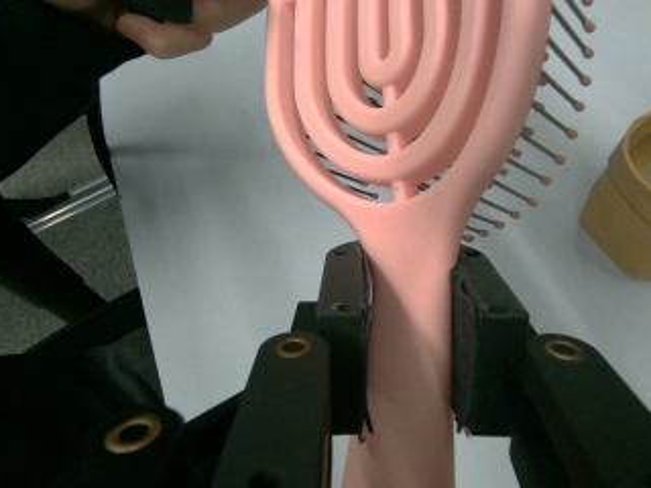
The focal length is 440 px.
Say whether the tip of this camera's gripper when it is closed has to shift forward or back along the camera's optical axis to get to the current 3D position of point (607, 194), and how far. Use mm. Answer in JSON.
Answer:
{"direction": "forward", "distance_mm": 100}

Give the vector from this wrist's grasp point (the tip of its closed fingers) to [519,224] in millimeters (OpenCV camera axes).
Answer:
(103, -18, 152)

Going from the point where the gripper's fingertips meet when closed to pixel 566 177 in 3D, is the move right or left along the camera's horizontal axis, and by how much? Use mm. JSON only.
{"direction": "right", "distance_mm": 135}

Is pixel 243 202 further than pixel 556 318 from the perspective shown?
Yes

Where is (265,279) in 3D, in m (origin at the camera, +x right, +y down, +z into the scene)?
(-0.038, 0.023, 0.292)

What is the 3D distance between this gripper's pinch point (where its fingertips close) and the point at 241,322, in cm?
19.2

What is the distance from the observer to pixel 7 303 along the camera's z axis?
1.128 meters

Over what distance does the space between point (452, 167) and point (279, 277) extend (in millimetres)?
230

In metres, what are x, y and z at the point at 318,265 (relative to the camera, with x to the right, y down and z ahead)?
(-0.004, 0.014, 0.287)

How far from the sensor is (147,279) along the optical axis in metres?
0.315

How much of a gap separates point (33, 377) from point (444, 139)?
1.405ft

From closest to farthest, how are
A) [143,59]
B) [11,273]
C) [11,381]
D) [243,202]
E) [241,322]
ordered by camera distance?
1. [241,322]
2. [243,202]
3. [11,381]
4. [143,59]
5. [11,273]

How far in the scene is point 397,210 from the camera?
75mm

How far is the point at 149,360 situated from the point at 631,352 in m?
0.358

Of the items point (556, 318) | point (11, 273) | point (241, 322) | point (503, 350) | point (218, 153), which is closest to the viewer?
point (503, 350)

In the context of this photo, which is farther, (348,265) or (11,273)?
(11,273)

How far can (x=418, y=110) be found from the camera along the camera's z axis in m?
0.070

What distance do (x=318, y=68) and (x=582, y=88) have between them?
0.282 meters

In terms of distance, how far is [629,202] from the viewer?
0.196m

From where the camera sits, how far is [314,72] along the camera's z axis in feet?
0.285

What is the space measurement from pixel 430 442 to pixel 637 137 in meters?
0.199

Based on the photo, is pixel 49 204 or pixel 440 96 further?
pixel 49 204

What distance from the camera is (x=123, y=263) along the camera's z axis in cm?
110.6

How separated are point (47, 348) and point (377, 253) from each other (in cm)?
55.9

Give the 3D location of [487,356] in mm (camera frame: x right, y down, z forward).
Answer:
(24, 16, 63)

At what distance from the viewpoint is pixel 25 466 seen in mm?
323

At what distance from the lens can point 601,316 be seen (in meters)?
0.231
